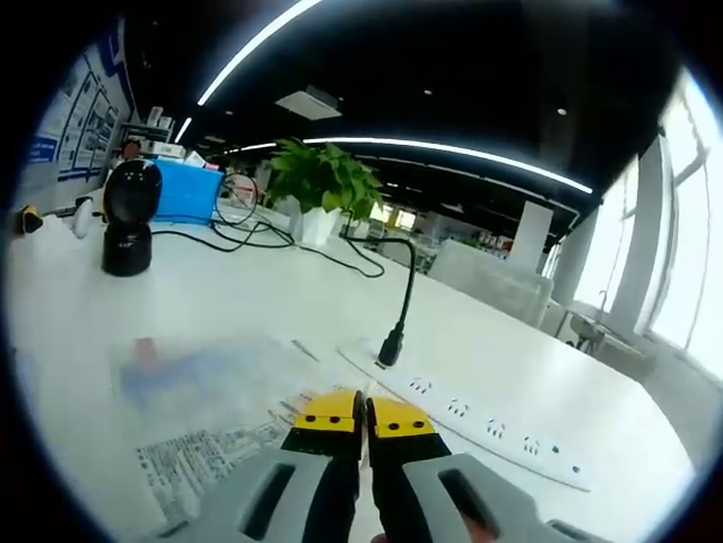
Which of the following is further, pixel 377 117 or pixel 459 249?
pixel 377 117

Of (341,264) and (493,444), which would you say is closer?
(493,444)

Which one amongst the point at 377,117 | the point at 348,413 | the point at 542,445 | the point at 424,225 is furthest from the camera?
the point at 424,225

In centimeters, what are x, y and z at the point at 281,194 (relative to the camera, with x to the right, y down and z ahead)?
(-27.2, -24.7, 62.5)

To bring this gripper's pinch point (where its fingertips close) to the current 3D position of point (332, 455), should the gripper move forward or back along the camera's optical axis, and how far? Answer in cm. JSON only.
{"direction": "back", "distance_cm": 7.0}

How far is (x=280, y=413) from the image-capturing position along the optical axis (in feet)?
0.391

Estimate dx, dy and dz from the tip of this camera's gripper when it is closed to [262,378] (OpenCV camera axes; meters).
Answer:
(-0.089, 0.012, 0.013)

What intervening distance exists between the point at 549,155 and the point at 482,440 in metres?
3.669

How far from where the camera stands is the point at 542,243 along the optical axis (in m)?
4.006

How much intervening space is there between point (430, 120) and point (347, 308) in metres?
3.620

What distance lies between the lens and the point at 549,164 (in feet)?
8.282

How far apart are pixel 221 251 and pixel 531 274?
2.877 feet

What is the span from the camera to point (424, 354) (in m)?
0.270

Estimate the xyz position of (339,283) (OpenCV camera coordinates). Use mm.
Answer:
(-66, 7, 431)

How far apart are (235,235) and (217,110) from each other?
5.910m

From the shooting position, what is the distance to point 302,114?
11.579 ft

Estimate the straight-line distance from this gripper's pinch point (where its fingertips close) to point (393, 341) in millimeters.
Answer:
91

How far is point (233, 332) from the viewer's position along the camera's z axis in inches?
7.38

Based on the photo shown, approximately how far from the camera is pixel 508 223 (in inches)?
186.24

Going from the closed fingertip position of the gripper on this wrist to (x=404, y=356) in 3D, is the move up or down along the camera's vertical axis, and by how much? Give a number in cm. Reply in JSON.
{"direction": "down", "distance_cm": 2.9}

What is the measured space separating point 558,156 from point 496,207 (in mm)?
2552

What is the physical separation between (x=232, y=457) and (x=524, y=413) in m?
0.262

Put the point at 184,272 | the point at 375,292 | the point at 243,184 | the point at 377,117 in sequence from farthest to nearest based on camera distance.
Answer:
the point at 377,117, the point at 243,184, the point at 375,292, the point at 184,272

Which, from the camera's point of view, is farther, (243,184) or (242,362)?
(243,184)

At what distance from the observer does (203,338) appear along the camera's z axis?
160 millimetres

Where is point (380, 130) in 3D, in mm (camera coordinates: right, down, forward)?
(79, -2699, 3757)

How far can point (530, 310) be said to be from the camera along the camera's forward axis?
2.206 ft
